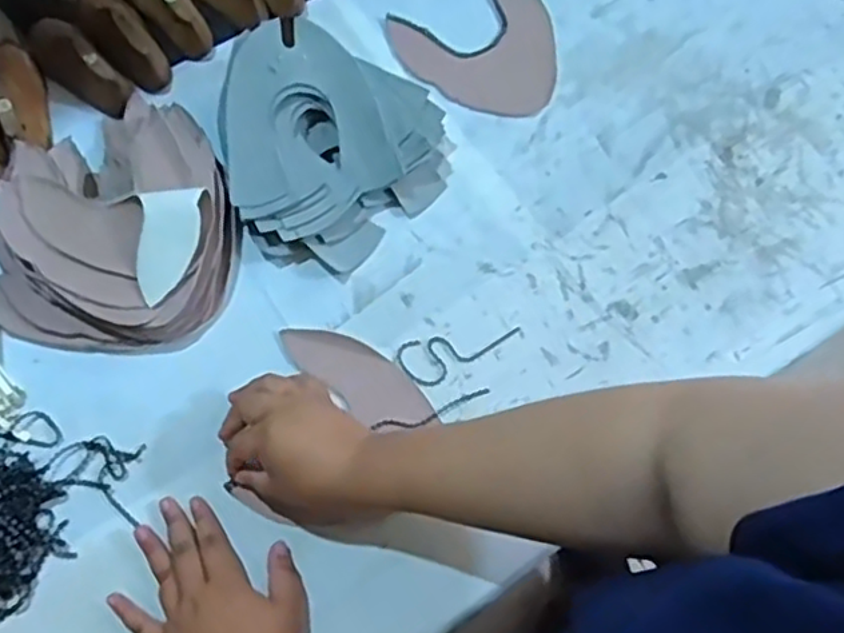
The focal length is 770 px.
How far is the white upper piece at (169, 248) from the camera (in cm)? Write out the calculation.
Edges: (160, 191), (155, 305)
True size ≈ 9.5 cm
Size in the image = √((160 − 155)² + (305 − 191)²) = 114 px
Distance = focal length × true size / size in the image = 770 × 9.5 / 114 = 64.2 cm
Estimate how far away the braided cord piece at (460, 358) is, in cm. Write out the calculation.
Edges: (395, 358), (520, 333)
True size ≈ 11.3 cm
Size in the image = √((520 − 395)² + (358 − 333)²) = 127 px
Distance = focal length × true size / size in the image = 770 × 11.3 / 127 = 68.5 cm
